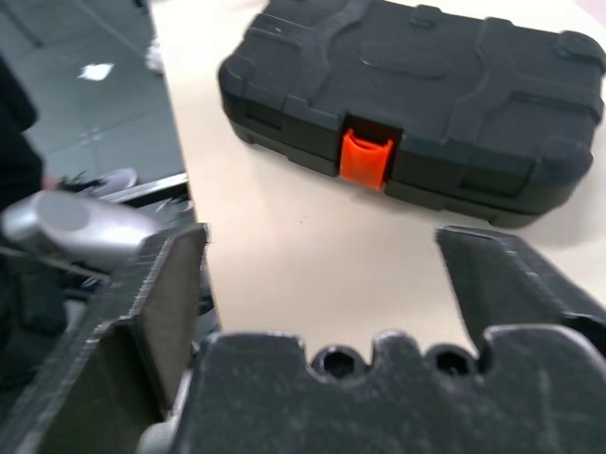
Question: Where along the depth axis is the spot at x=590, y=116, counting from the camera? (Unit: m) Just the number.
Answer: 0.216

Question: Depth of the spot at x=311, y=267 from the viewer? (Unit: m) Just the number.
Answer: 0.242

Question: How far is the spot at x=139, y=302 from where the picture was taken? (Unit: m) Just the number.
Answer: 0.064

